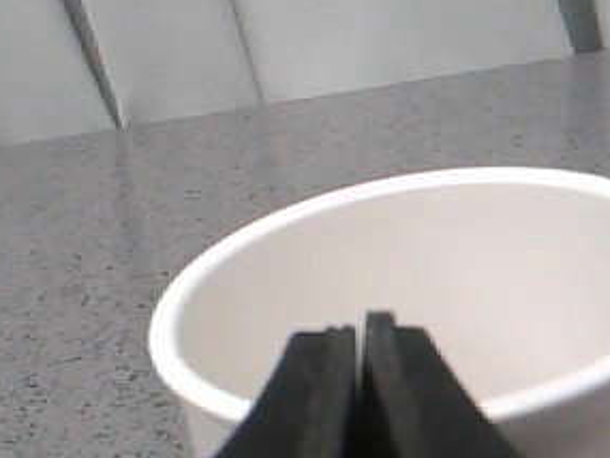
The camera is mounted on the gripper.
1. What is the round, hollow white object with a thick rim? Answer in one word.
Bowl
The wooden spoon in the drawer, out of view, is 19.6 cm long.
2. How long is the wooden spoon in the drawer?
19.6 cm long
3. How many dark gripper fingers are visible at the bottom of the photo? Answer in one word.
Two
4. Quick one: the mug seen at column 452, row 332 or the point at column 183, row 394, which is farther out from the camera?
the mug seen at column 452, row 332
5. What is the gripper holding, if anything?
The gripper does not appear to be holding anything.
